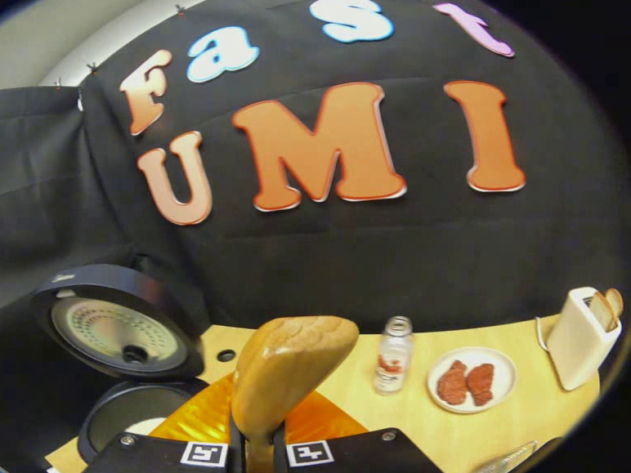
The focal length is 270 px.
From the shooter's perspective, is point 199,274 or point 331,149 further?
point 199,274

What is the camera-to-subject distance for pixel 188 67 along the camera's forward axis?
20.77 inches

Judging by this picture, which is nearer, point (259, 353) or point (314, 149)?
point (259, 353)

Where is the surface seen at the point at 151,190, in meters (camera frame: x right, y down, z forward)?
(-0.481, -0.168, 0.666)

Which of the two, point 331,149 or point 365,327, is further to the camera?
point 365,327

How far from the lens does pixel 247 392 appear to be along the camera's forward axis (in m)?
0.070

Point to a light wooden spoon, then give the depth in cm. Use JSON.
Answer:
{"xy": [289, 372], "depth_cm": 7.0}

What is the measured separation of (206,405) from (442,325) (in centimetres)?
68.9

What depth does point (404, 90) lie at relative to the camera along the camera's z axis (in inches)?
18.76

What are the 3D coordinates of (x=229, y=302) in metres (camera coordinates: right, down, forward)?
(-0.265, 0.236, 0.765)

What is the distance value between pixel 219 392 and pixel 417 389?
476 millimetres

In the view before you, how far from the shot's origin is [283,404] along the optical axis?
0.239 ft

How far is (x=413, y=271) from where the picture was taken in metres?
0.603

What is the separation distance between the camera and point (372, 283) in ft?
2.091

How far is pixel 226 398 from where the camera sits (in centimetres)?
9.3

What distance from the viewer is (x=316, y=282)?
673mm

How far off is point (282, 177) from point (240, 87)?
28.7 cm

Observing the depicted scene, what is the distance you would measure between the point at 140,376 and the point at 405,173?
657 mm
